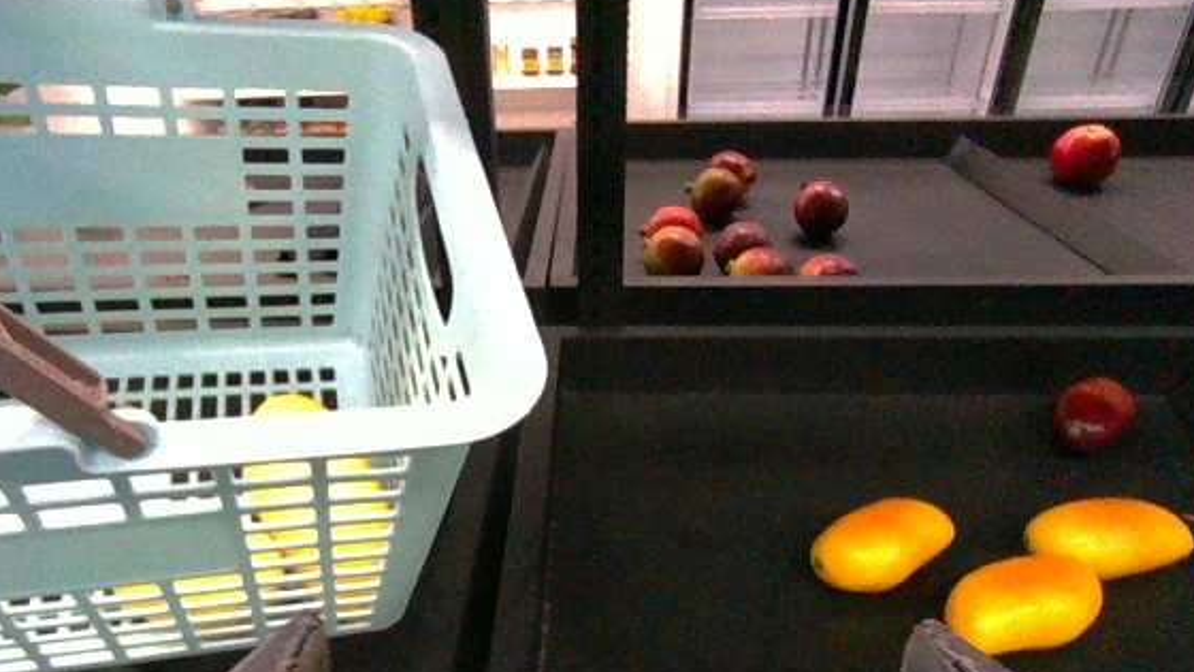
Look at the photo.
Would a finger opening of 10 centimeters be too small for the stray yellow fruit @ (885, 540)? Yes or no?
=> No
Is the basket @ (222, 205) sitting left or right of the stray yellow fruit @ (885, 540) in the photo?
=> left
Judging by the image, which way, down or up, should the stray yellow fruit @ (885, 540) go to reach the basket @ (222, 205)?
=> up
